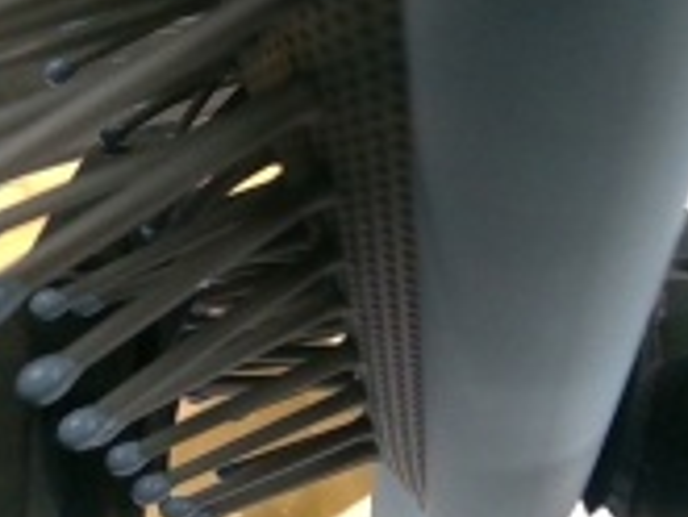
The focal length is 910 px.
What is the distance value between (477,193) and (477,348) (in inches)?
0.60

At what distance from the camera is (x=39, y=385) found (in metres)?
0.069

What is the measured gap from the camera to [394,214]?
0.063 metres

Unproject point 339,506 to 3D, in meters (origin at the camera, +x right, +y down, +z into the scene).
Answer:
(-0.002, 0.080, 0.293)

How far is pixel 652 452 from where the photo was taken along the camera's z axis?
0.092 metres

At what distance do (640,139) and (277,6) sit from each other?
0.024m

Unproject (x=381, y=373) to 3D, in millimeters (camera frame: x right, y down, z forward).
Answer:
(3, 10, 79)

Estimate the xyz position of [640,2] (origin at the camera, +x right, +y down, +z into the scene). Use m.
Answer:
(0.014, -0.013, 0.045)

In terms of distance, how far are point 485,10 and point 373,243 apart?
0.024 metres

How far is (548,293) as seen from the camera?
0.201 ft

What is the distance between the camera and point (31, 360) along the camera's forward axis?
0.077m

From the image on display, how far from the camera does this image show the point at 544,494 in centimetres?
8.3

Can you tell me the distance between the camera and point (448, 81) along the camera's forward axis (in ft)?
0.169

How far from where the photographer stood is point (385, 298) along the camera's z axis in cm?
7.0

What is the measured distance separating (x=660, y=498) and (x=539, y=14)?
0.065 m

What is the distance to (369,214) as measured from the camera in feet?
0.215
